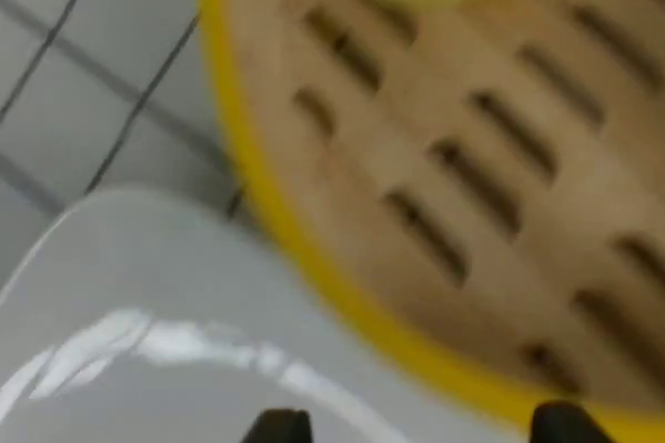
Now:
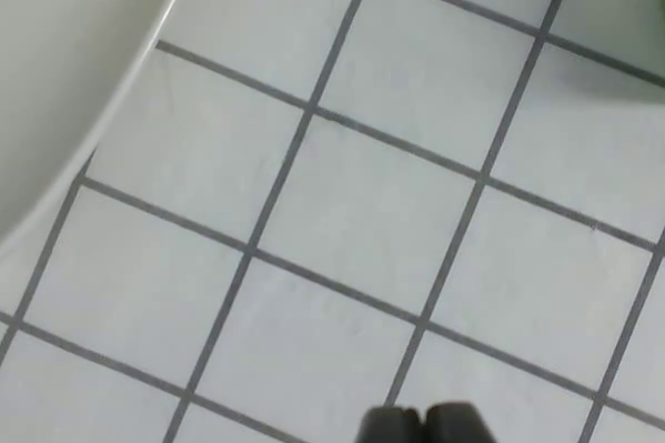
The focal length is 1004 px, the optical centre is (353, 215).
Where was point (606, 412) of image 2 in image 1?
out of view
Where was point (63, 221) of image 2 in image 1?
out of view
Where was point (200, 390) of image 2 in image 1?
out of view
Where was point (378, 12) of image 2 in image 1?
out of view
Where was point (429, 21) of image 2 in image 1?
out of view
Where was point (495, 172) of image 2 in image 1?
out of view
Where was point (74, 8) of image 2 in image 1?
out of view
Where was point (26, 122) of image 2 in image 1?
out of view
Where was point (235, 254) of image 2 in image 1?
out of view
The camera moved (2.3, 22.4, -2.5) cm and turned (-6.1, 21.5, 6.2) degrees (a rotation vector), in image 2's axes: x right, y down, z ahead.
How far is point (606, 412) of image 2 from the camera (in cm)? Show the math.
Match in image 1: out of view, so can't triangulate
Depth ≈ 24.2 cm
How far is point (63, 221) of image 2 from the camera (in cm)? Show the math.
Match in image 1: out of view, so can't triangulate
Depth ≈ 25.2 cm
